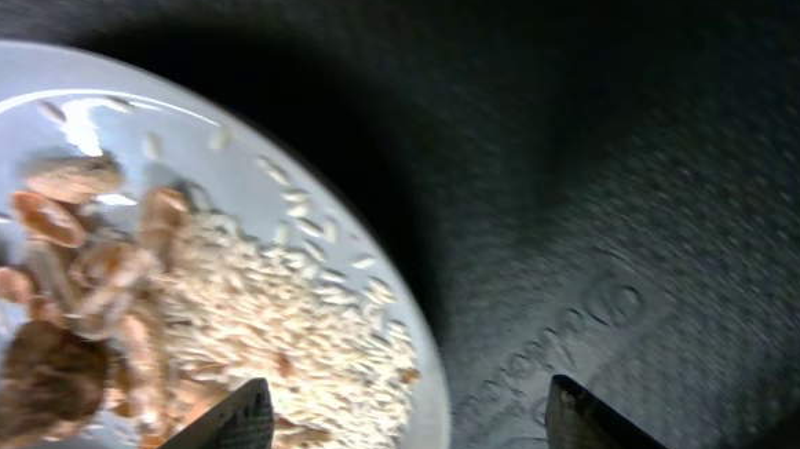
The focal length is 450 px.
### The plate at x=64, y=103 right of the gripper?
nope

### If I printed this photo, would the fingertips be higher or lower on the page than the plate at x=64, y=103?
lower

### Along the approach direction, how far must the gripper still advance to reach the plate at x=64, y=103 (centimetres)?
4.1 cm

